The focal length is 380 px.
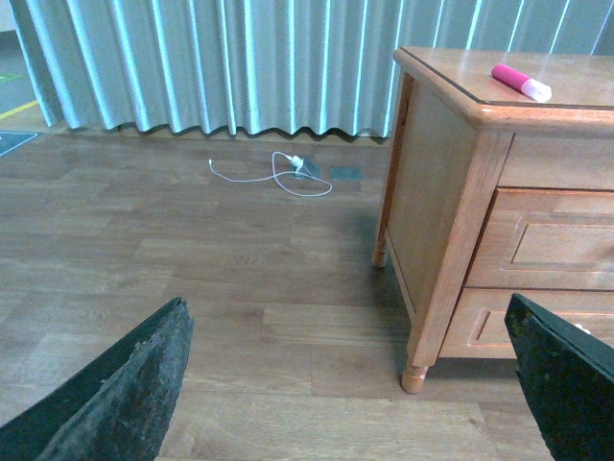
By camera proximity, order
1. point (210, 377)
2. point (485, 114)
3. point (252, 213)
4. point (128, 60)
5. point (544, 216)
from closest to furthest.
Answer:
point (485, 114) < point (544, 216) < point (210, 377) < point (252, 213) < point (128, 60)

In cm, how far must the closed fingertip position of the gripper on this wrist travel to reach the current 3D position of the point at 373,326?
73.9

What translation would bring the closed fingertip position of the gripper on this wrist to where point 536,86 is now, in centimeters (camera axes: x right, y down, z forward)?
(22.7, -17.2, 28.8)

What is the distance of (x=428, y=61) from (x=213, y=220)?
0.739 meters

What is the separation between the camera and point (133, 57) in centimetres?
145.1

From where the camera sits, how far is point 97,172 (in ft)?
4.297

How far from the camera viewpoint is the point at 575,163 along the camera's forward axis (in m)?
0.413

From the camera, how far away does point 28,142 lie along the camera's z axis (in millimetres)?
1490

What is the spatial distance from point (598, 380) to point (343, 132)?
169.9cm

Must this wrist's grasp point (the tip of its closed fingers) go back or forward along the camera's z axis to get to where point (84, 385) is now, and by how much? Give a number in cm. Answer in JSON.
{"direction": "back", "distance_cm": 3.5}

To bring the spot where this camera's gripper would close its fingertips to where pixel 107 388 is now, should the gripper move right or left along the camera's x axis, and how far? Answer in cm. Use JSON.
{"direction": "left", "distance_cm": 4.5}

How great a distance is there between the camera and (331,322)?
814 millimetres

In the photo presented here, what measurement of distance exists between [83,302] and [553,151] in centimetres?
89.3

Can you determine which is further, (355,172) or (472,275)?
(355,172)

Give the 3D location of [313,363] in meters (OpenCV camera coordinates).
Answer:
(0.013, 0.240, 0.721)

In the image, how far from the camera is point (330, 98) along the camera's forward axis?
155.4cm

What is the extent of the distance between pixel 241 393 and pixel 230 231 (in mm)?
504

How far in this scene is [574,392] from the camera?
0.249ft

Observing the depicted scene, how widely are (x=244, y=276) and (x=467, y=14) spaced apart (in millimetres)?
1225

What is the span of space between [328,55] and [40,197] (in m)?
1.103

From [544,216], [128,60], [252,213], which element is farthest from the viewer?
[128,60]

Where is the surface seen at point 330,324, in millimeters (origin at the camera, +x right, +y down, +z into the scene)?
(51, 186, 809)

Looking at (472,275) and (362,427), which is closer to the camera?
(472,275)

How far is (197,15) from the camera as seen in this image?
1383 mm

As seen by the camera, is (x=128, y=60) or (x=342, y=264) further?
(x=128, y=60)

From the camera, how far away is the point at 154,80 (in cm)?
150.5

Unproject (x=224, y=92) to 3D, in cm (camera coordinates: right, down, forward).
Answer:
(-33.2, -57.8, 153.8)
